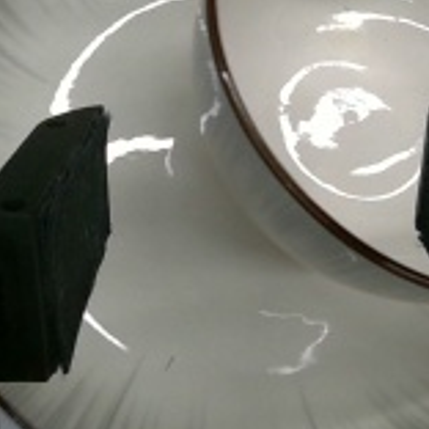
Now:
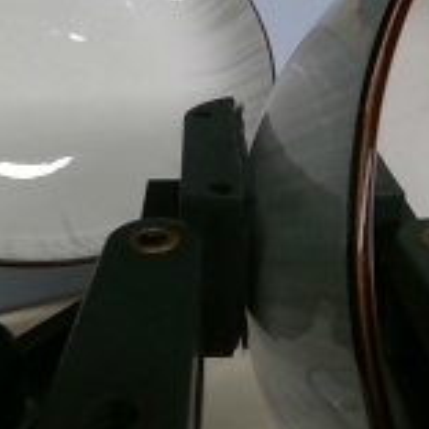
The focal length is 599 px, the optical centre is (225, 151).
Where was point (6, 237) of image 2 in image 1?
out of view
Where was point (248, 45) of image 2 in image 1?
out of view
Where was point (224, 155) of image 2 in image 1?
on the gripper
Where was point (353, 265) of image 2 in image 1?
on the gripper
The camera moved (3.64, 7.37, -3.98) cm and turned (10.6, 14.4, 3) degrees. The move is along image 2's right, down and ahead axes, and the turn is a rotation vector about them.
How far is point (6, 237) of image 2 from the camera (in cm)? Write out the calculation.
Match in image 1: out of view, so can't triangulate
Estimated depth ~ 17.1 cm
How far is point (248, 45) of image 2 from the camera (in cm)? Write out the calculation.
Match in image 1: out of view, so can't triangulate
Estimated depth ~ 23.8 cm
